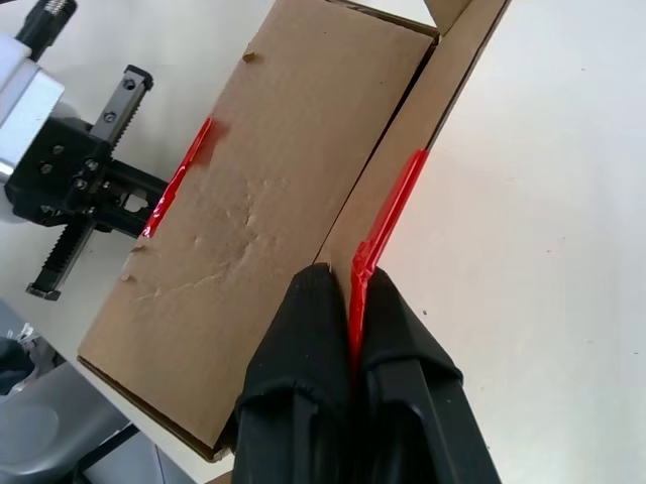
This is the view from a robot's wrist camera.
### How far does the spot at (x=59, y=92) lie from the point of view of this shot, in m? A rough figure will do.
I'd estimate 0.14 meters.

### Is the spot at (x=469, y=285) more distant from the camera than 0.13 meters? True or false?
true

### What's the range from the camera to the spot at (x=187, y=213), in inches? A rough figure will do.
I'd say 5 inches.

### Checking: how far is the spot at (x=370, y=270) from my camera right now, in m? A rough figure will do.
The spot at (x=370, y=270) sits about 0.07 meters away.

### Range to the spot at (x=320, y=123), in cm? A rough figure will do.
Its depth is about 12 centimeters.

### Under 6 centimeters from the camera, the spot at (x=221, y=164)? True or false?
false

